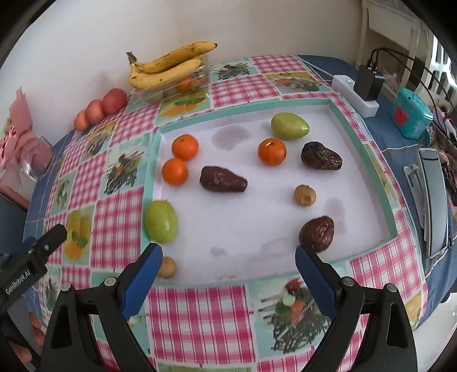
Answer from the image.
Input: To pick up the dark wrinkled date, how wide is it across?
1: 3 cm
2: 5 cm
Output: 1: 3 cm
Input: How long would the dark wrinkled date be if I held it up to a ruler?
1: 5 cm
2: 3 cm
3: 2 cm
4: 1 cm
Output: 1: 5 cm
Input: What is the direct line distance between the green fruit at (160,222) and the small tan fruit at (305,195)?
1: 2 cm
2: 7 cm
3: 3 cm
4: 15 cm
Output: 4: 15 cm
